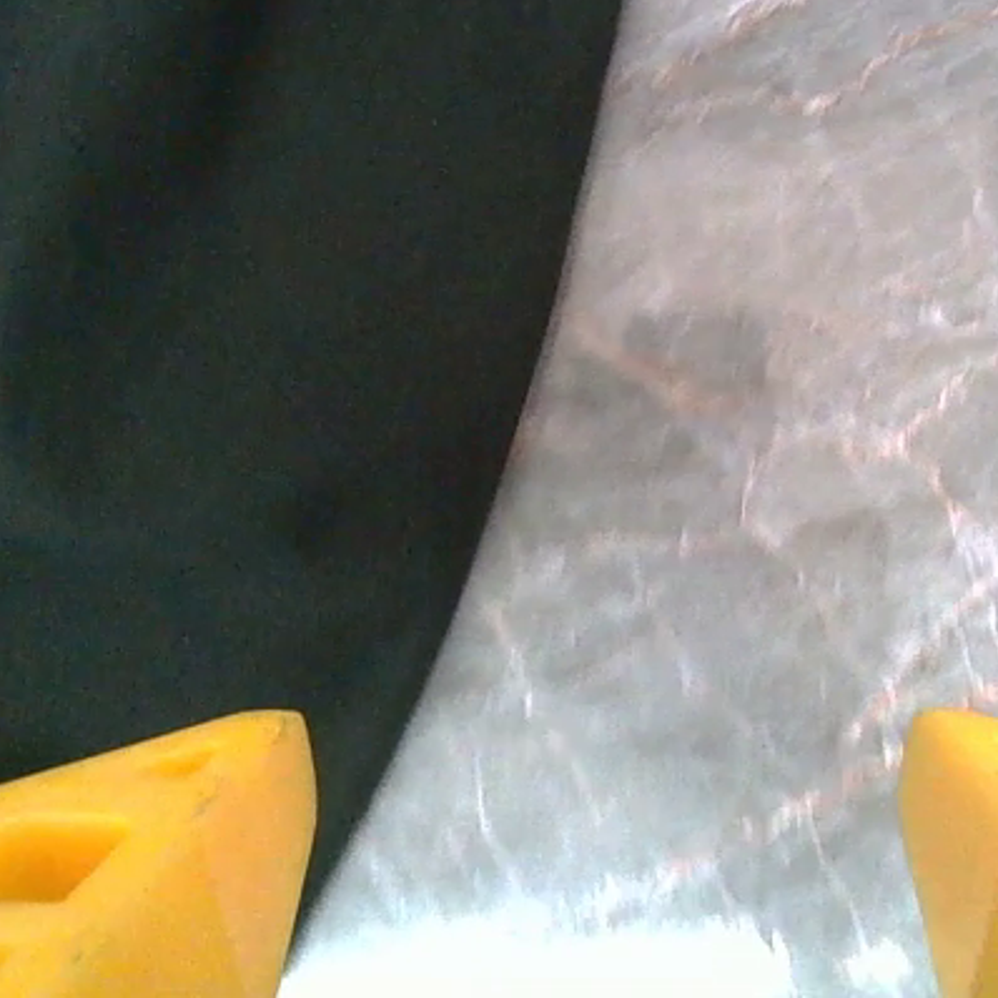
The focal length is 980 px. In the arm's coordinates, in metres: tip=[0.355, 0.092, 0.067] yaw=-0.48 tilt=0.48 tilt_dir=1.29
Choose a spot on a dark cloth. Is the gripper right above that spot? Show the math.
Dark cloth: pixel (169, 246)
Spot straight below the gripper: (640, 631)
Offset right in the picture ≈ -0.072 m
Offset up in the picture ≈ 0.057 m
Picture right, in the arm's axes = (cos(yaw), sin(yaw)) = (cos(-0.48), sin(-0.48)) = (0.887, -0.462)
Picture up, in the arm's axes = (-sin(yaw), cos(yaw)) = (0.462, 0.887)
Move = offset right × picture right + offset up × picture up = -0.072 × (0.887, -0.462) + 0.057 × (0.462, 0.887) = (-0.038, 0.084) m
New position = tip + move = (0.355, 0.092) + (-0.038, 0.084) = (0.317, 0.176) m
Length of the move = √((-0.038)² + 0.084²) = 0.092 m
Lined up (within 0.02 m)? 0.092 ≥ 0.02, so no
